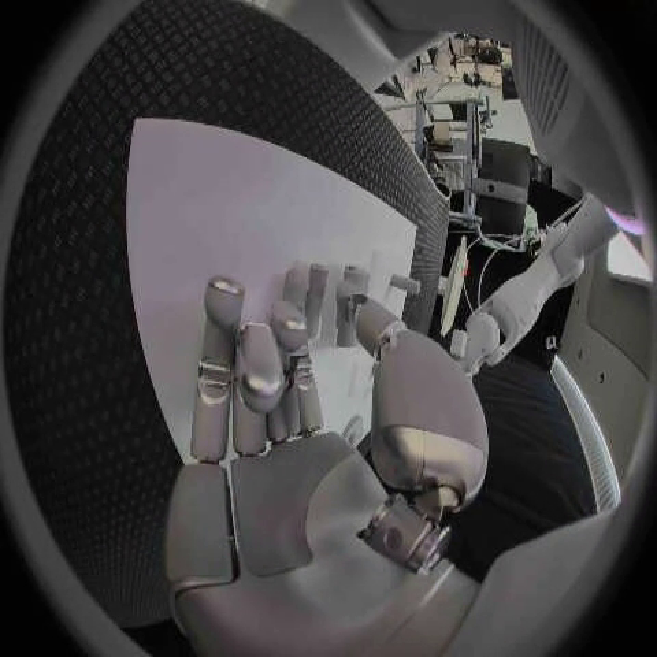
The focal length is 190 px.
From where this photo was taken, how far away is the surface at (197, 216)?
I'd say 8.3 cm.
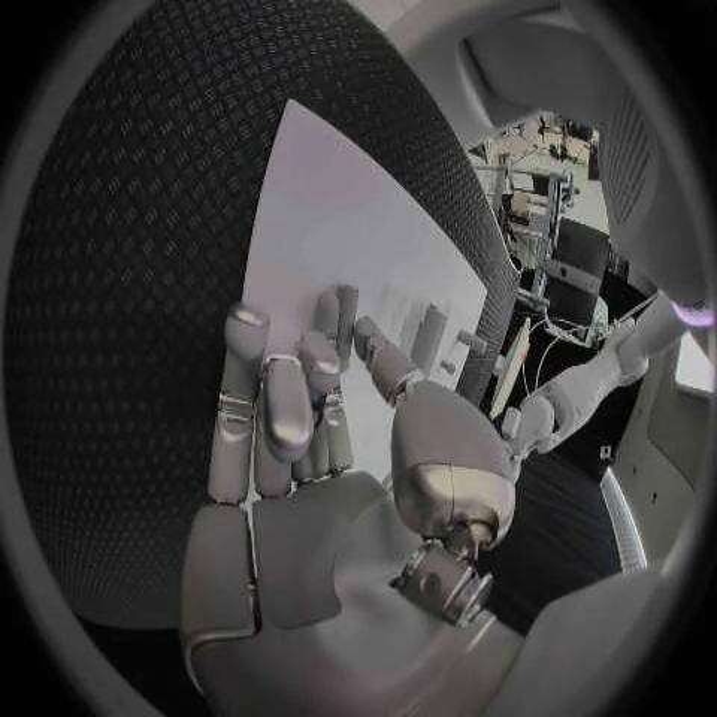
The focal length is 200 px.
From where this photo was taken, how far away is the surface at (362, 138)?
I'd say 10.7 cm.
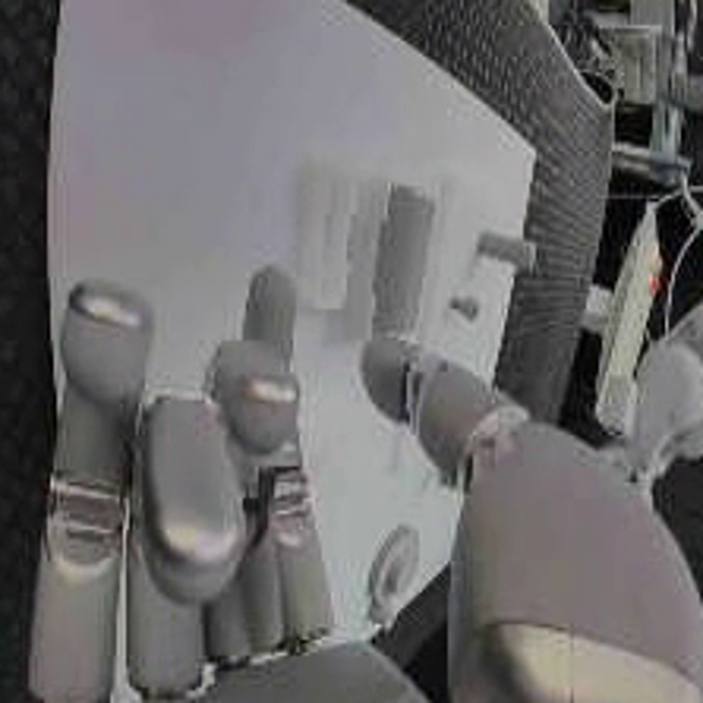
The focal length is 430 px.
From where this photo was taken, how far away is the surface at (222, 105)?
I'd say 15.3 cm.
